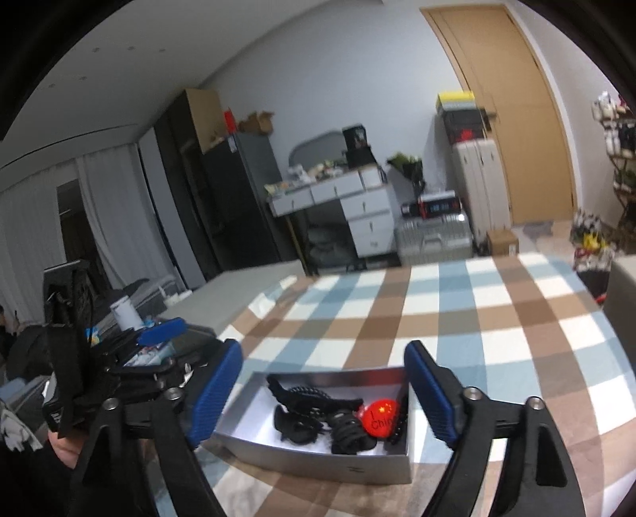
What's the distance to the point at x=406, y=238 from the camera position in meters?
approximately 1.39 m

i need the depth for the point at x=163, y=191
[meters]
approximately 2.44 m

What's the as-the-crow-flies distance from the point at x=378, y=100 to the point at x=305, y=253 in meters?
approximately 1.52 m

